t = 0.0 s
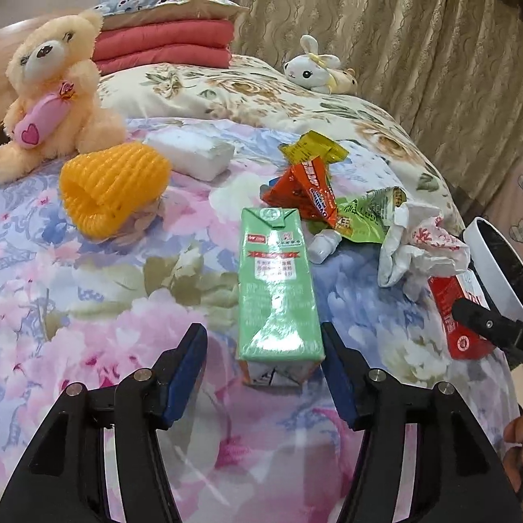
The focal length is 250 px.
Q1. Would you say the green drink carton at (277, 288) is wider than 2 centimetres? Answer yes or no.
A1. Yes

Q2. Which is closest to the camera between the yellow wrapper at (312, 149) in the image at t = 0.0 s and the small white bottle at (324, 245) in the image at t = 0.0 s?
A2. The small white bottle

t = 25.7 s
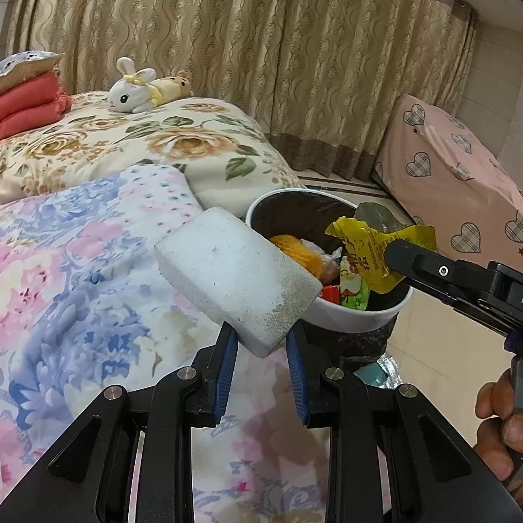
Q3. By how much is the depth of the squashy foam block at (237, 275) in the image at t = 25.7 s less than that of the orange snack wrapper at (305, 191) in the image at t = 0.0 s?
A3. 6.5 centimetres

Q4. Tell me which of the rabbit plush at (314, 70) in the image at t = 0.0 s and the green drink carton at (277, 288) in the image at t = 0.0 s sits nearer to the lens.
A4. The green drink carton

